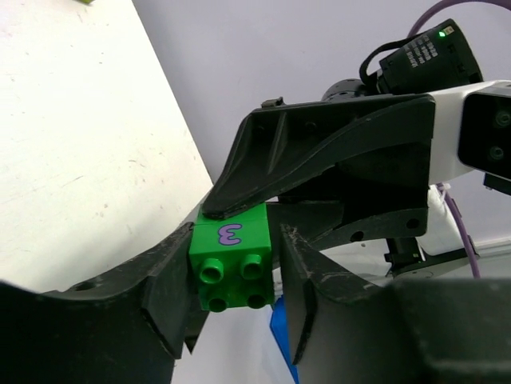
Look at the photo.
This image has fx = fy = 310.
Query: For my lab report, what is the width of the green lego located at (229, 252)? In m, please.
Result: About 0.031m.
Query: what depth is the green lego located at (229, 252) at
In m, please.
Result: About 0.122m.
